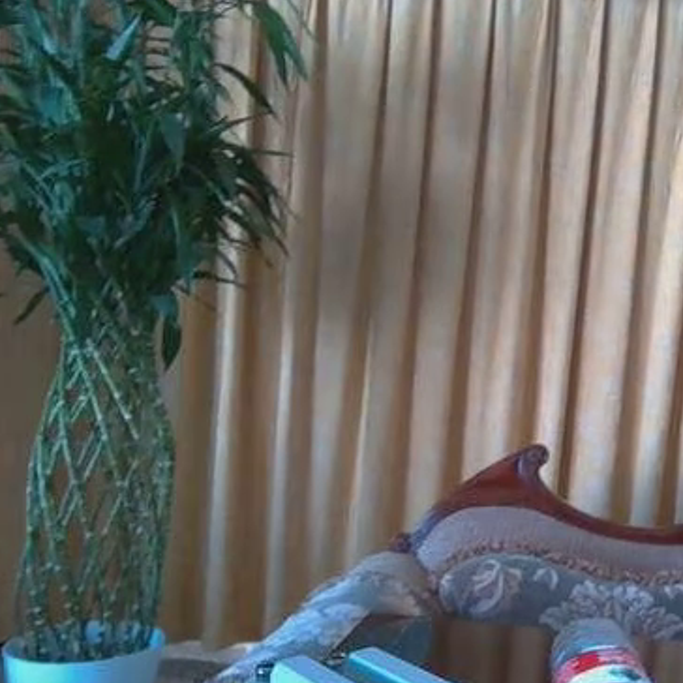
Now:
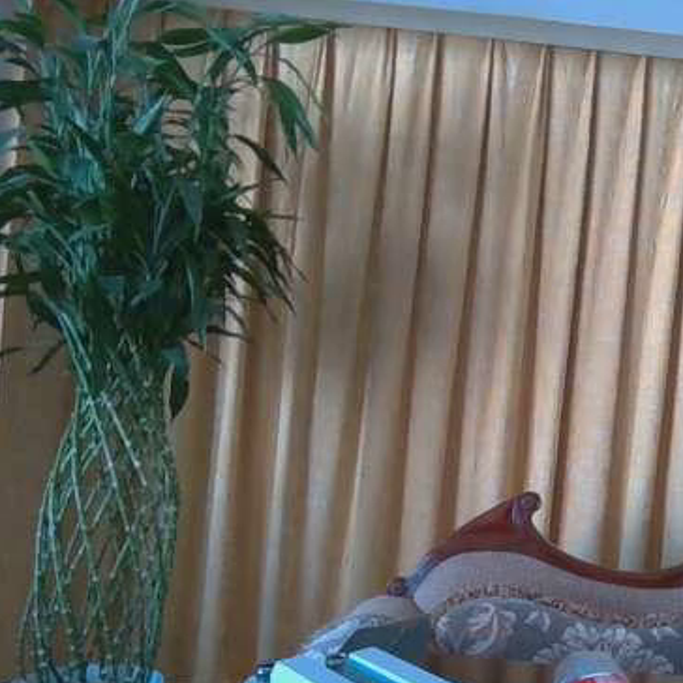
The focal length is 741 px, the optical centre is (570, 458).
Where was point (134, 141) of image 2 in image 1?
[109, 70]
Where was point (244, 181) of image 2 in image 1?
[231, 114]
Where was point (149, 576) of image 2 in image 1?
[145, 533]
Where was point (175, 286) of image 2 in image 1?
[160, 228]
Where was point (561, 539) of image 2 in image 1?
[571, 492]
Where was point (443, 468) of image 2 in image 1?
[449, 420]
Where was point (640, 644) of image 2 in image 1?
[652, 602]
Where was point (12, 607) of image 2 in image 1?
[14, 562]
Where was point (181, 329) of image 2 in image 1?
[168, 274]
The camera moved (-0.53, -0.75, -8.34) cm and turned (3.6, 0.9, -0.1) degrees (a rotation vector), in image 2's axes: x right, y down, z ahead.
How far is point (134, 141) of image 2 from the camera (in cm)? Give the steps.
In image 1: (109, 70)
Lens distortion: small
With the camera's turn undone = (109, 70) rotated by (-3.6, -0.9, 0.1) degrees = (108, 123)
Shift in x = 108 − 134 = -26 px
Pixels from centre = 108 − 570 = -462 px
Depth = (focal length × move right − pixels from centre × move ahead) / shift = (741 × (-0.53) − (-462) × (-8.34)) / (-26) = (-392.73 − 3853.08) / (-26) = -4245.81 / (-26) = 163.3 cm
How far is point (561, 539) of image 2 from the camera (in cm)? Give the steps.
In image 1: (571, 492)
Lens distortion: small
With the camera's turn undone = (571, 492) rotated by (-3.6, -0.9, 0.1) degrees = (559, 539)
Shift in x = 559 − 561 = -2 px, too small to triangulate
Depth by eye ≈ 249.8 cm
